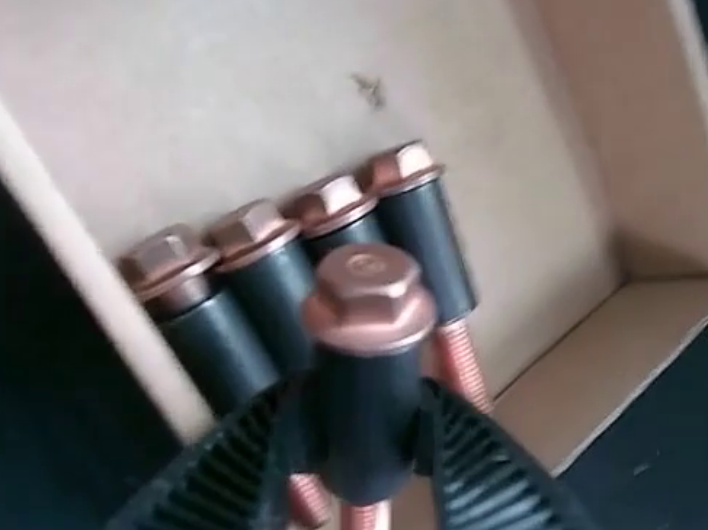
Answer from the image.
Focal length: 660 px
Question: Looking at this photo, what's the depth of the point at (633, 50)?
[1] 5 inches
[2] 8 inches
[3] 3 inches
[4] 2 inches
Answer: 2

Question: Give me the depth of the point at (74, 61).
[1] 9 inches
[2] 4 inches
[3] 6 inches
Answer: 3

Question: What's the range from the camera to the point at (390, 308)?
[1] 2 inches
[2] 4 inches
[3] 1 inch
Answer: 2

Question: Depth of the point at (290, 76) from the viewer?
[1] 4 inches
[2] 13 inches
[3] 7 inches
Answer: 3

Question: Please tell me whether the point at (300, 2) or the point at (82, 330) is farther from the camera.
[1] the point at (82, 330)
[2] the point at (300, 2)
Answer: 2

